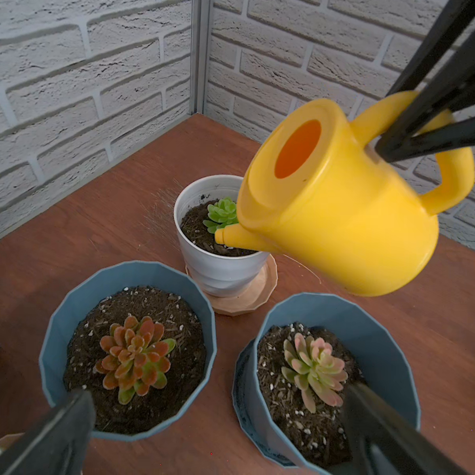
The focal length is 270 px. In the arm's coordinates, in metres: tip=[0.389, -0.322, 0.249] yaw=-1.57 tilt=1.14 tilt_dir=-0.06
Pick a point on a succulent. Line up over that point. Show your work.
Succulent: pixel (221, 212)
Going straight down, the gripper lands at: (192, 446)
Gap right in the image ≈ 0.018 m
Gap up in the image ≈ 0.222 m
Image right, in the arm's axes = (cos(yaw), sin(yaw)) = (cos(-1.57), sin(-1.57)) = (0.001, -1.000)
Image up, in the arm's axes = (-sin(yaw), cos(yaw)) = (1.000, 0.001)
Move = gap right × image right + gap up × image up = 0.018 × (0.001, -1.000) + 0.222 × (1.000, 0.001) = (0.222, -0.018) m
Goal = tip + move = (0.389, -0.322) + (0.222, -0.018) = (0.611, -0.340) m
Length of the move = √(0.222² + (-0.018)²) = 0.223 m
Lined up before the move (within 0.02 m)? 0.223 ≥ 0.02, so no
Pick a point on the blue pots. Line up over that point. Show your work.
Blue pots: pixel (130, 279)
Going straight down, the gripper lands at: (192, 446)
Gap right in the image ≈ -0.078 m
Gap up in the image ≈ 0.131 m
Image right, in the arm's axes = (cos(yaw), sin(yaw)) = (cos(-1.57), sin(-1.57)) = (0.001, -1.000)
Image up, in the arm's axes = (-sin(yaw), cos(yaw)) = (1.000, 0.001)
Move = gap right × image right + gap up × image up = -0.078 × (0.001, -1.000) + 0.131 × (1.000, 0.001) = (0.131, 0.078) m
Goal = tip + move = (0.389, -0.322) + (0.131, 0.078) = (0.520, -0.244) m
Length of the move = √(0.131² + 0.078²) = 0.152 m
Lined up before the move (within 0.02 m)? 0.152 ≥ 0.02, so no
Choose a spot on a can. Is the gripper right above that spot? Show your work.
Can: pixel (340, 213)
Going straight down, the gripper lands at: (192, 446)
Gap right in the image ≈ 0.067 m
Gap up in the image ≈ 0.085 m
Image right, in the arm's axes = (cos(yaw), sin(yaw)) = (cos(-1.57), sin(-1.57)) = (0.001, -1.000)
Image up, in the arm's axes = (-sin(yaw), cos(yaw)) = (1.000, 0.001)
Move = gap right × image right + gap up × image up = 0.067 × (0.001, -1.000) + 0.085 × (1.000, 0.001) = (0.085, -0.067) m
Goal = tip + move = (0.389, -0.322) + (0.085, -0.067) = (0.474, -0.389) m
Length of the move = √(0.085² + (-0.067)²) = 0.108 m
Lined up (within 0.02 m)? 0.108 ≥ 0.02, so no
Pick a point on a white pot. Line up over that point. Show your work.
White pot: pixel (216, 267)
Going straight down, the gripper lands at: (192, 446)
Gap right in the image ≈ 0.014 m
Gap up in the image ≈ 0.152 m
Image right, in the arm's axes = (cos(yaw), sin(yaw)) = (cos(-1.57), sin(-1.57)) = (0.001, -1.000)
Image up, in the arm's axes = (-sin(yaw), cos(yaw)) = (1.000, 0.001)
Move = gap right × image right + gap up × image up = 0.014 × (0.001, -1.000) + 0.152 × (1.000, 0.001) = (0.152, -0.014) m
Goal = tip + move = (0.389, -0.322) + (0.152, -0.014) = (0.541, -0.336) m
Length of the move = √(0.152² + (-0.014)²) = 0.153 m
Lined up before the move (within 0.02 m)? 0.153 ≥ 0.02, so no
